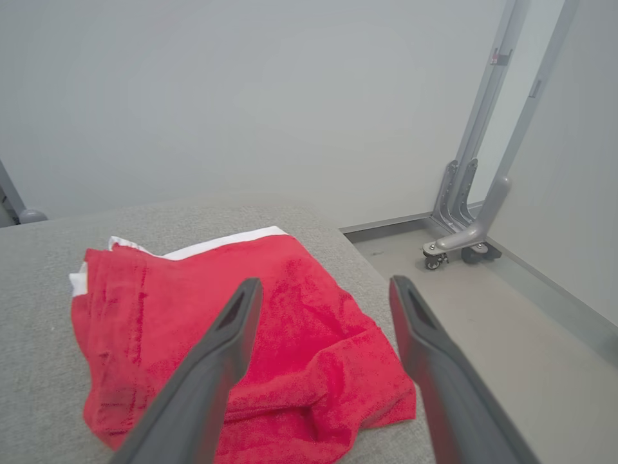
Along the viewing direction, how far away is point x=218, y=369? A rough figure will do.
=> 7 centimeters
which one is more distant the floor located at x=489, y=335 or point x=170, y=327
=> the floor located at x=489, y=335
Let me know the depth of point x=516, y=91. A rough figure will do.
=> 76 centimeters
I'd like the distance from the camera to point x=582, y=243. A rough figure will do.
=> 62 centimeters
Which of point x=430, y=166 and point x=163, y=157 is at the greater distance from the camera?
=> point x=430, y=166
What is the distance between the camera and point x=587, y=446? A rough figure will do.
=> 47 centimeters
